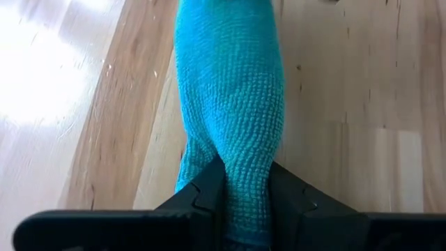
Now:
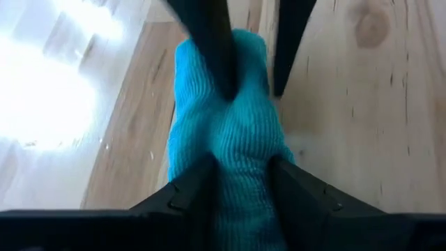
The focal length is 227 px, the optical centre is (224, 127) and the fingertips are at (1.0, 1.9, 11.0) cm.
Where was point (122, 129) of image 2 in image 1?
[124, 51]
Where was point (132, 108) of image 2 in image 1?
[133, 30]
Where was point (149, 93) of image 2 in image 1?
[150, 16]
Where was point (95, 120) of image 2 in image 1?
[97, 42]
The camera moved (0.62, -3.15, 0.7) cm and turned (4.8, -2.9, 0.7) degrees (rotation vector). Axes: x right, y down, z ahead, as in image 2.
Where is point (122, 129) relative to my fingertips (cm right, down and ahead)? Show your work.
Match in image 1: (124, 51)
Lens distortion: small
Corrected for the turn = (124, 51) rotated by (-4.8, 2.9, -0.7) degrees = (139, 74)
Shift in y = 74 - 129 = -55 px
Pixels from centre = 74 - 127 = -53 px
Depth = (focal length * move down - pixels from centre * move ahead) / shift = (227 * (-3.15) - (-53) * 0.7) / (-55) = (-715.05 - (-37.1)) / (-55) = -677.95 / (-55) = 12.3 cm
Right of the camera = (x - centre x) * depth / focal length = (122 - 224) * 12.3 / 227 = -5.5 cm
Down from the camera = (y - centre y) * depth / focal length = (129 - 127) * 12.3 / 227 = 0.1 cm
Offset = (right, down, depth) - fingertips = (-5.5, 0.1, 12.3) - (1.0, 1.9, 11.0) = (-6.5, -1.8, 1.3) cm
Between the fingers? no
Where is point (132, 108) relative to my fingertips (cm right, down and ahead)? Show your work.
Match in image 1: (133, 30)
Lens distortion: small
Corrected for the turn = (133, 30) rotated by (-4.8, 2.9, -0.7) degrees = (148, 54)
Shift in y = 54 - 108 = -54 px
Pixels from centre = 54 - 127 = -73 px
Depth = (focal length * move down - pixels from centre * move ahead) / shift = (227 * (-3.15) - (-73) * 0.7) / (-54) = (-715.05 - (-51.1)) / (-54) = -663.95 / (-54) = 12.3 cm
Right of the camera = (x - centre x) * depth / focal length = (132 - 224) * 12.3 / 227 = -5.0 cm
Down from the camera = (y - centre y) * depth / focal length = (108 - 127) * 12.3 / 227 = -1.0 cm
Offset = (right, down, depth) - fingertips = (-5.0, -1.0, 12.3) - (1.0, 1.9, 11.0) = (-6.0, -2.9, 1.3) cm
Between the fingers? no
